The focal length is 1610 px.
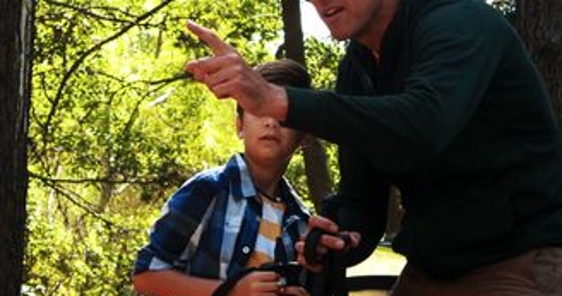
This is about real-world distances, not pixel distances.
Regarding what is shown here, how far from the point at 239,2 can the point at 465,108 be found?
1610 cm

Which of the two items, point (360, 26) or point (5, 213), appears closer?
point (360, 26)

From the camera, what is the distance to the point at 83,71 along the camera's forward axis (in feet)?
58.6

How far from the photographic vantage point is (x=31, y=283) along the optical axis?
55.7 ft

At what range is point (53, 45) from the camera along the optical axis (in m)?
16.0

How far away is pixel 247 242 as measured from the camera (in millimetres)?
3958

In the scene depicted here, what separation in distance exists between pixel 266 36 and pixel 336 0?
15319mm

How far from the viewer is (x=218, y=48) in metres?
3.00

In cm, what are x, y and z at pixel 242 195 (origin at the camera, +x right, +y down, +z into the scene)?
(-10, 12, 398)

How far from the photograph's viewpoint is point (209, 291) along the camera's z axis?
378cm

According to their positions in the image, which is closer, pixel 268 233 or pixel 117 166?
pixel 268 233

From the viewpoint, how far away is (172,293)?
3.83 meters

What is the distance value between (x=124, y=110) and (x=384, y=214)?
2220 centimetres

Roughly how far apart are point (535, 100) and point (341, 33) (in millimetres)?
433

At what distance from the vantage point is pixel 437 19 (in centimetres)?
319

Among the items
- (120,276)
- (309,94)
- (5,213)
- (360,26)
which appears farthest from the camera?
(120,276)

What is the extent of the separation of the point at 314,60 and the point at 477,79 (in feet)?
50.2

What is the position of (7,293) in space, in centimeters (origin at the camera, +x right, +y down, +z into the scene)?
(-135, 72, 788)

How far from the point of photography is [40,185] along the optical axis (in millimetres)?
17592

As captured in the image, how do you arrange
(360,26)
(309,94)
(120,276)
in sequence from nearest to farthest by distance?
1. (309,94)
2. (360,26)
3. (120,276)

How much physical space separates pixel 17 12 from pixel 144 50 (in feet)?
88.4

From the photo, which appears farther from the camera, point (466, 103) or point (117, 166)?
point (117, 166)

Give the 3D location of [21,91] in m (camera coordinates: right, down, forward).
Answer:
(-1.29, -0.28, 7.94)
